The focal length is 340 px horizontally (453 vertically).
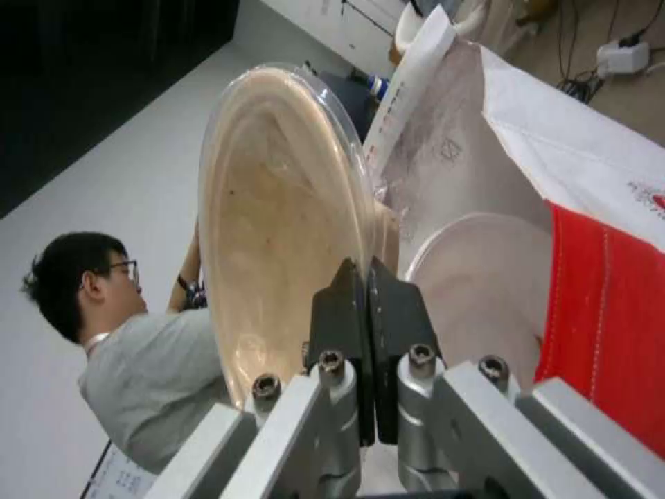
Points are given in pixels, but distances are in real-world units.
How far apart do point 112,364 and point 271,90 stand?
798 millimetres

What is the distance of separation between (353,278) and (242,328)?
0.100 m

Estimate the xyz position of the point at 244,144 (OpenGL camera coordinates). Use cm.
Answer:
(-4.3, 4.0, -16.3)

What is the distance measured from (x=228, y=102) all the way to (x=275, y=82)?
0.093 ft

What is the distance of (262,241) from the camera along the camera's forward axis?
0.189m

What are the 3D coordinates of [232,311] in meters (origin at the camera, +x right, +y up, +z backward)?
(-0.060, -0.026, -0.199)

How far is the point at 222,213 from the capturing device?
0.183 meters

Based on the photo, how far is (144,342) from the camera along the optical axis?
75.6 centimetres

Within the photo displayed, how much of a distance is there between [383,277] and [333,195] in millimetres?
37

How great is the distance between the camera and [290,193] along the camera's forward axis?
0.173 meters

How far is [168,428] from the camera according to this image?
760 mm

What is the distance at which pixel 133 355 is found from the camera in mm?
747

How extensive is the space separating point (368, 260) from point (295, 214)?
0.057 m

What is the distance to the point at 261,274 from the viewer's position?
0.194m

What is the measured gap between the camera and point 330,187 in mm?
146

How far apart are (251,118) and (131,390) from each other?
0.770 metres

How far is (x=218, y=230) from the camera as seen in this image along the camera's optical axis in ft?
0.614

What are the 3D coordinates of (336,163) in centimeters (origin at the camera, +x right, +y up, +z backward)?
(0.1, 2.7, -13.6)
